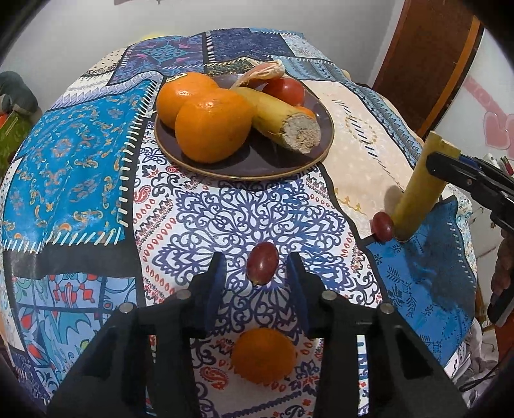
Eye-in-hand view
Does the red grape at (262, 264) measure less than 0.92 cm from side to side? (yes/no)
No.
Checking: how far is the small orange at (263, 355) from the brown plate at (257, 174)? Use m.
roughly 0.126 m
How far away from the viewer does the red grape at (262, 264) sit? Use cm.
11.6 cm or so.
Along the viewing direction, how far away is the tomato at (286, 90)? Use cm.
Around 17.8 cm.
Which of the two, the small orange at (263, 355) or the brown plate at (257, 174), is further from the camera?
The brown plate, by depth.
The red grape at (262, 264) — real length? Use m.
close to 0.028 m
